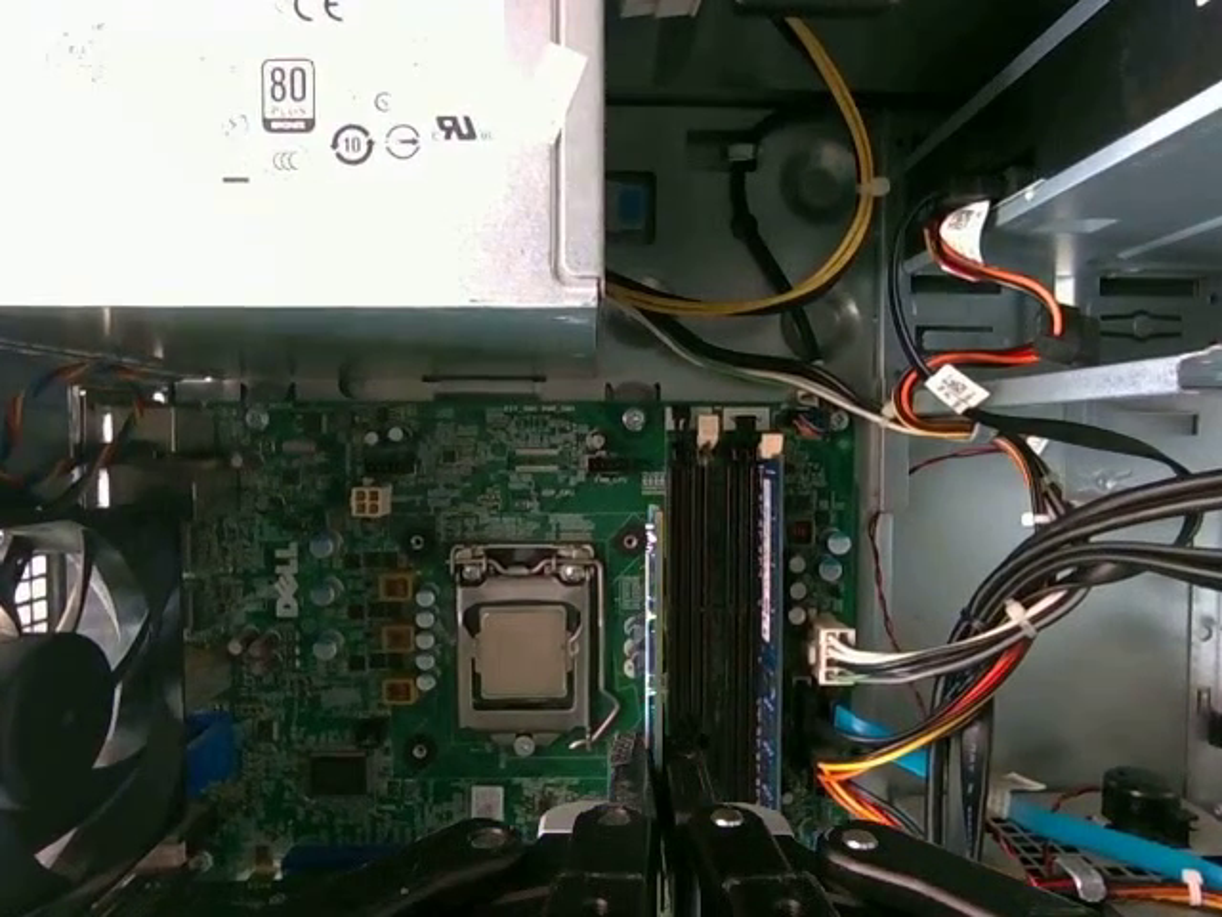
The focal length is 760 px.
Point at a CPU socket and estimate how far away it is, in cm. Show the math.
Location: (527, 597)
Edges: (526, 545), (526, 734)
Apparent size = 734 − 545 = 189 px
Actual size ≈ 6.6 cm
Distance from the camera = focal length × actual size ÷ apparent size = 760 × 6.6 ÷ 189 = 26.5 cm
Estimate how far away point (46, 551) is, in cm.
17.3
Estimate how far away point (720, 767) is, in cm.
26.3
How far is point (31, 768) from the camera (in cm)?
16.0
